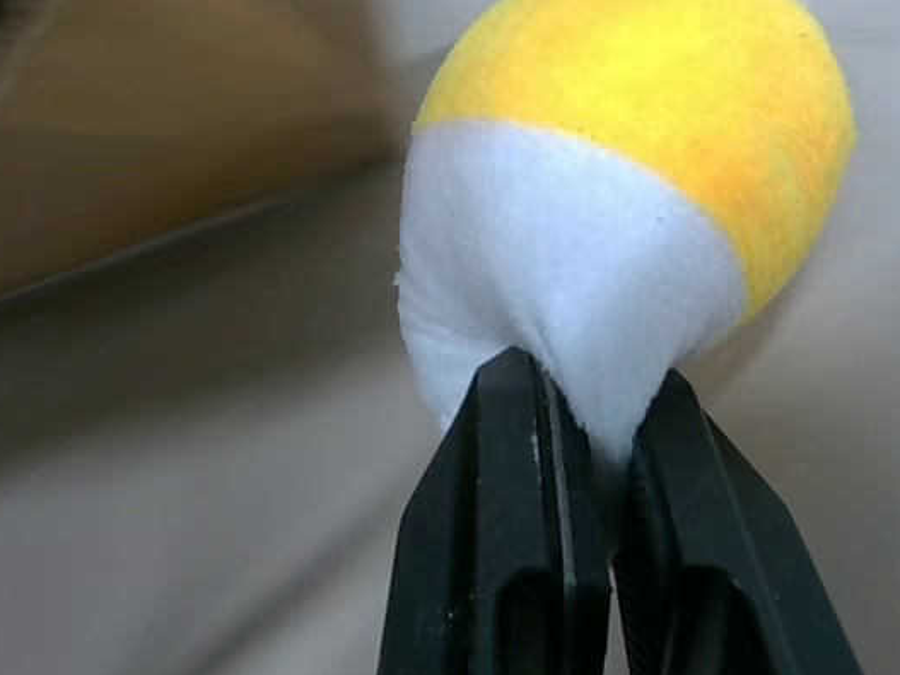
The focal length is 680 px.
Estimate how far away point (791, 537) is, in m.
0.062
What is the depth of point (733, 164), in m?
0.075
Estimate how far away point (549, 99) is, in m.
0.076
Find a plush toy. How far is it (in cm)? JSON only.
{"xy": [636, 129], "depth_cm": 7.2}
